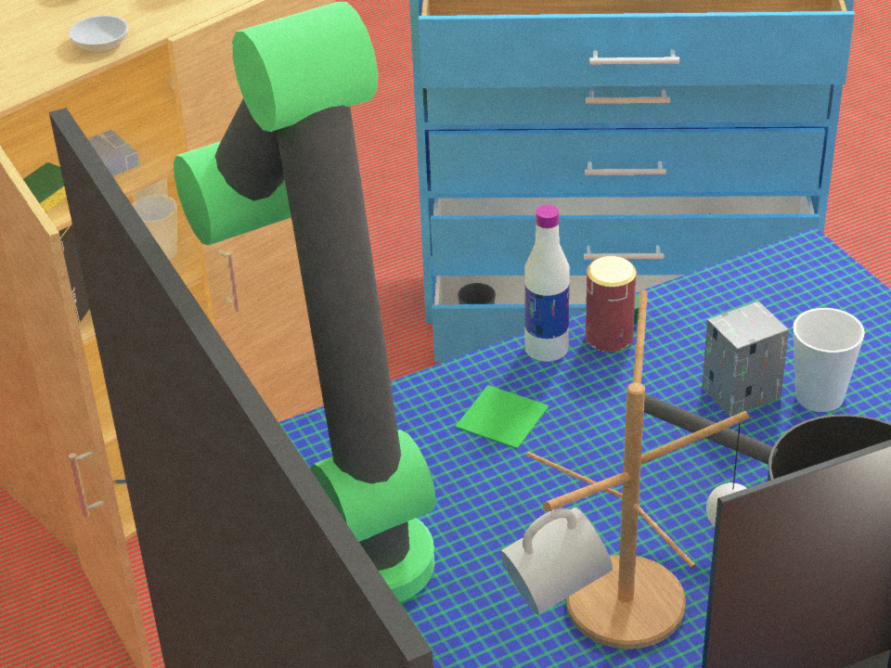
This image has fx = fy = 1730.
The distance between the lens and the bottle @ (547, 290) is 2.30 metres.
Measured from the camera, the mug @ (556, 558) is 1.81 metres away.
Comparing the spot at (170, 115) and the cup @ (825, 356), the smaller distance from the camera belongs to the cup @ (825, 356).
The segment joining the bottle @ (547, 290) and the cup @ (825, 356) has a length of 0.37 metres.
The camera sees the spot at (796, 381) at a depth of 2.28 metres.
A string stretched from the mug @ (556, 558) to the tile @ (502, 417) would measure 0.49 metres.
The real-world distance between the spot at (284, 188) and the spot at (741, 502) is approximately 0.62 metres.
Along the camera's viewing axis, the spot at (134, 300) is 1.79 metres out.
